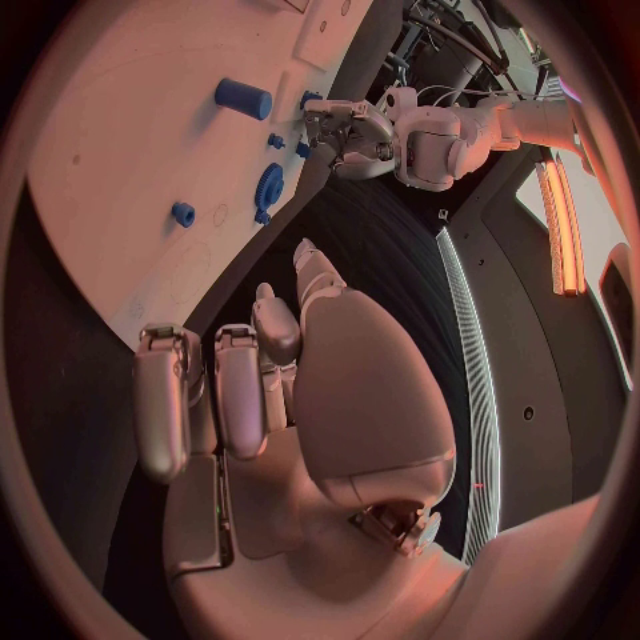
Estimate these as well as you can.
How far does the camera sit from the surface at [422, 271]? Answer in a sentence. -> The depth is 155.8 centimeters.
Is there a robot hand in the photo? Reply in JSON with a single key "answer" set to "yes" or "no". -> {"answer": "yes"}
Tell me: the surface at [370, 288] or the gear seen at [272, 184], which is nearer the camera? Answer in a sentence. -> The gear seen at [272, 184] is nearer the lens.
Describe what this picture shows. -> A fisheye view from a robot's wrist shows its hand in the foreground, with another robot arm reaching over a pale work surface that holds several blue parts.
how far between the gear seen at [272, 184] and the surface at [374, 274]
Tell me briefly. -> 98.1 centimeters or so.
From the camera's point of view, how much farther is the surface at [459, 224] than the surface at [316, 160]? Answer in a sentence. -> That's about 174.1 centimeters.
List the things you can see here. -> A robot hand, a second robot arm, a pale board, a blue cylinder, a blue gear, other small blue parts, cables and bright strips of light.
